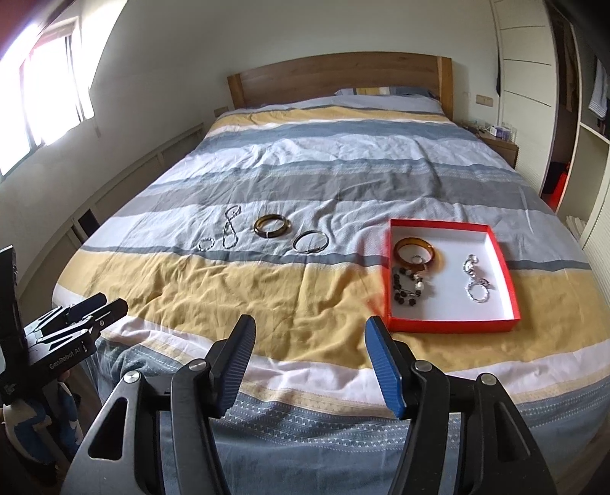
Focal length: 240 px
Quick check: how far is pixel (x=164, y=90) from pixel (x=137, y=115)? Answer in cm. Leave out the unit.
40.2
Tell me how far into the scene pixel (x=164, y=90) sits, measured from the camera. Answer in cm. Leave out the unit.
133.9
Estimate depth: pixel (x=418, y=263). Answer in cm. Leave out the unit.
37.3
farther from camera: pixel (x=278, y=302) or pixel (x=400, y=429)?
pixel (x=278, y=302)
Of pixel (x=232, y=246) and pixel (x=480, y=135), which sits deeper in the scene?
pixel (x=480, y=135)
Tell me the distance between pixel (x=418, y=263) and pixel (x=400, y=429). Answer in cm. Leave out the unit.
26.7
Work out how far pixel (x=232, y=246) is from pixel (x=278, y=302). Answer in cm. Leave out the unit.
18.6
